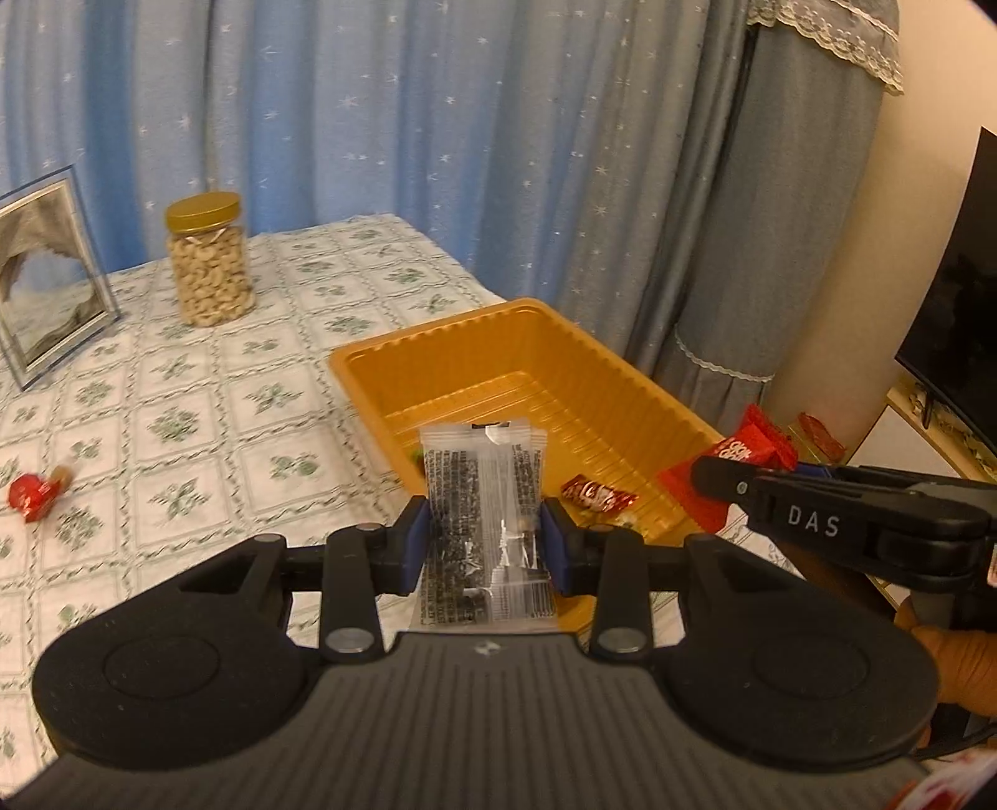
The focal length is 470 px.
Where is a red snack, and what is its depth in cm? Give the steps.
Position in the image: (586, 493)
Edge pixels: (564, 484), (626, 507)
Span in pixels = sqrt((626 - 564)^2 + (507 - 484)^2) = 66 px
True span: about 4.8 cm
Distance = focal length * true span / span in pixels = 470 * 4.8 / 66 = 34.2 cm
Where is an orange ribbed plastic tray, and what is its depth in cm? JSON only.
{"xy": [503, 361], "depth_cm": 44.2}
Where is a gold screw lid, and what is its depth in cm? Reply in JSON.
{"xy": [212, 209], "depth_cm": 40.6}
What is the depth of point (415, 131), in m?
0.797
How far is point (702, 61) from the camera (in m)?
0.888
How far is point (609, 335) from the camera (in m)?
1.394
